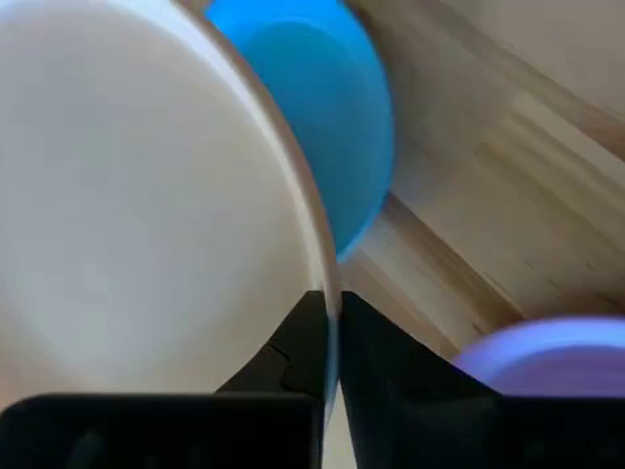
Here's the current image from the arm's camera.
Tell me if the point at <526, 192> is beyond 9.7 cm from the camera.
yep
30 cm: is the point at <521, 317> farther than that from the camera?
nope
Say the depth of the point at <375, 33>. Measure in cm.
roughly 25.8 cm
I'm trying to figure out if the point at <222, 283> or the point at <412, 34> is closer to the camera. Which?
the point at <222, 283>
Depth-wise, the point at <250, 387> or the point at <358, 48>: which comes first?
the point at <250, 387>
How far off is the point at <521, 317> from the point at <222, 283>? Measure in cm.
roughly 18.4 cm
